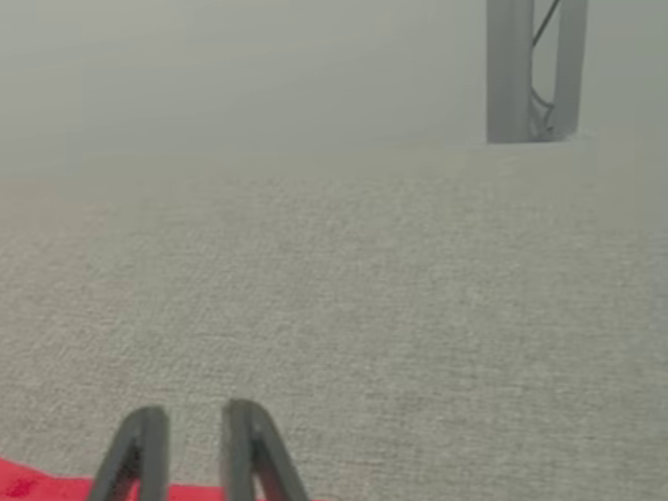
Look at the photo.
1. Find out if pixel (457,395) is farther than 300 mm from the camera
No.
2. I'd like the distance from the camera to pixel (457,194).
349 mm from the camera.
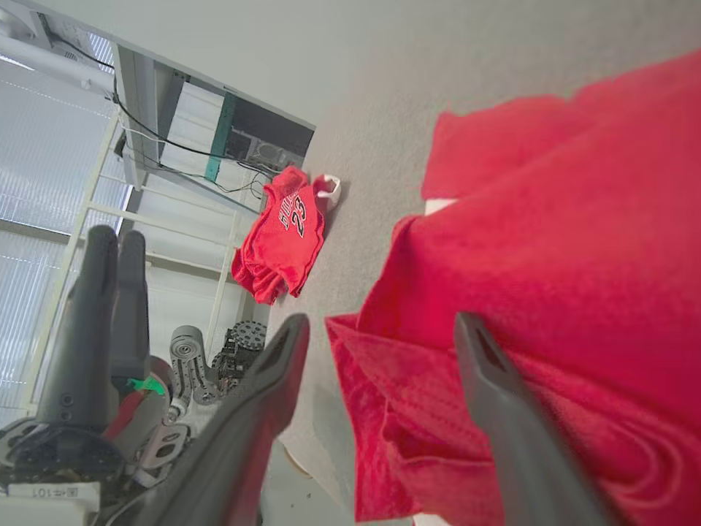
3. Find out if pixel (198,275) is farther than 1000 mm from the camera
Yes.
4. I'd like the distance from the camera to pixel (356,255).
253 mm from the camera.
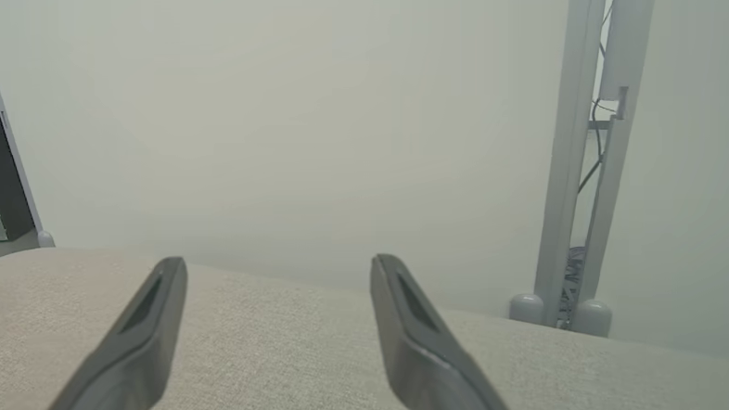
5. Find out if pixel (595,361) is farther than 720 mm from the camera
No.
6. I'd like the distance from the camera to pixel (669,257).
589 mm from the camera.
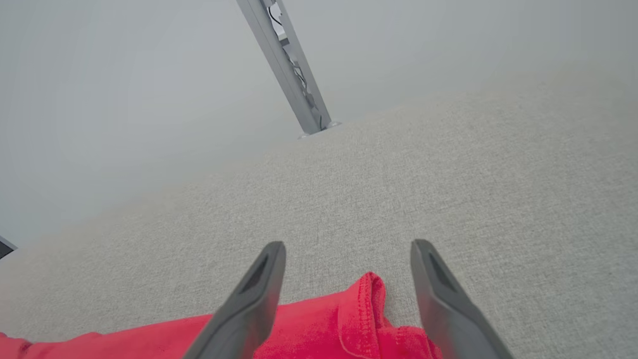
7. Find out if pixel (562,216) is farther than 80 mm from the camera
Yes.
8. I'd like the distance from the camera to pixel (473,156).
255 mm from the camera.
